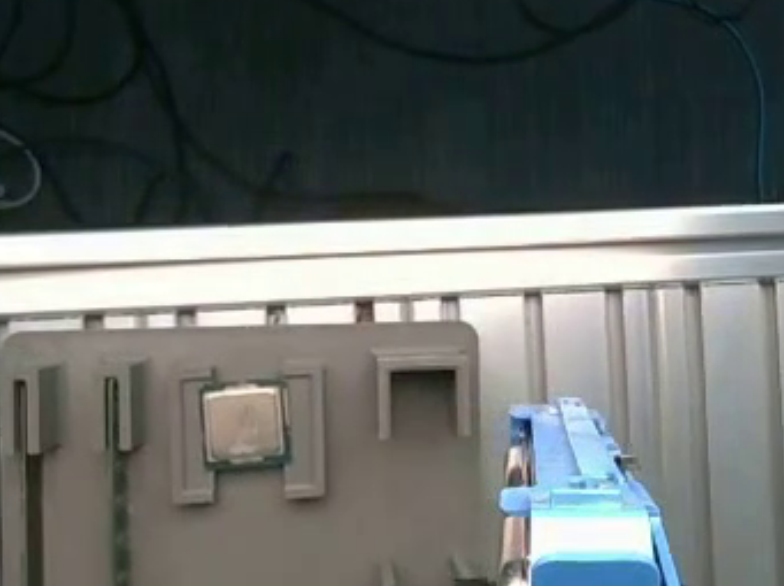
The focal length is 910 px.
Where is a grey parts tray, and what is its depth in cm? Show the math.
Location: (242, 506)
Opposite edges: (2, 567), (478, 555)
Apparent size = √((478 - 2)² + (567 - 555)²) = 476 px
Real size ≈ 20.5 cm
Distance from the camera = focal length × real size / apparent size = 910 × 20.5 / 476 = 39.2 cm
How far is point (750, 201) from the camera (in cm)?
135.2
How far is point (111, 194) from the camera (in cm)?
120.5
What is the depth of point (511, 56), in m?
1.296
